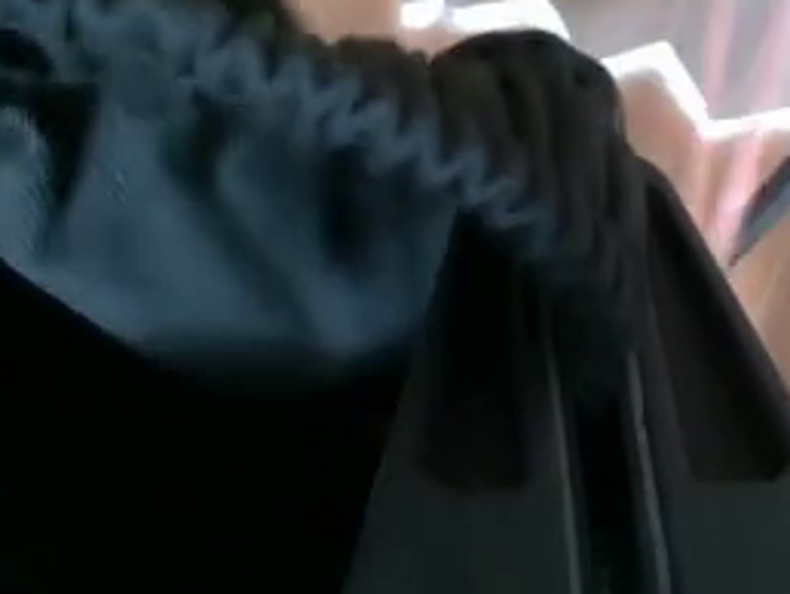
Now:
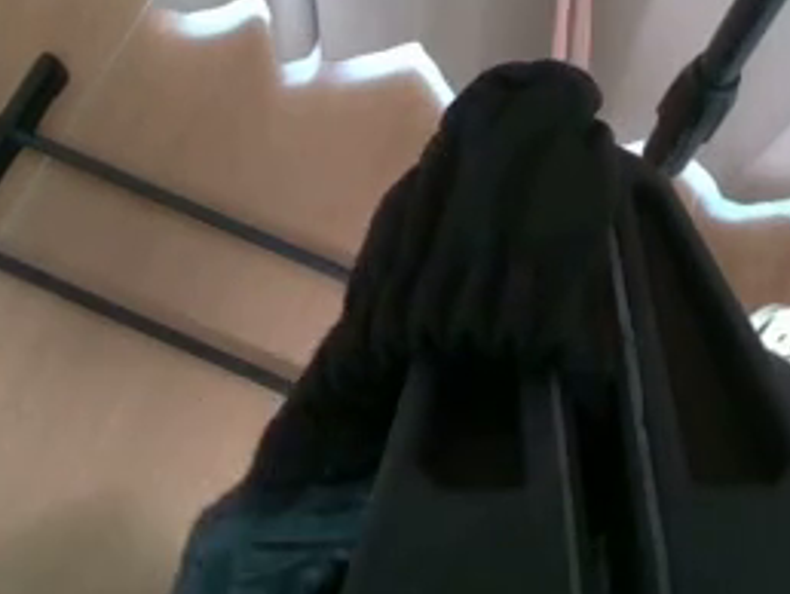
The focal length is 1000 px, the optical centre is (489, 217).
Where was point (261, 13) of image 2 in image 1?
out of view
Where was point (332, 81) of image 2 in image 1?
[453, 29]
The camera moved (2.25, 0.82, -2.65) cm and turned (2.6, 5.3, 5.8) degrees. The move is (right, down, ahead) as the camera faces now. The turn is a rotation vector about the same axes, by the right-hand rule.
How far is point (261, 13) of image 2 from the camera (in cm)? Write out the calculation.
Same point in image 1: out of view, so can't triangulate
Depth: about 146.8 cm
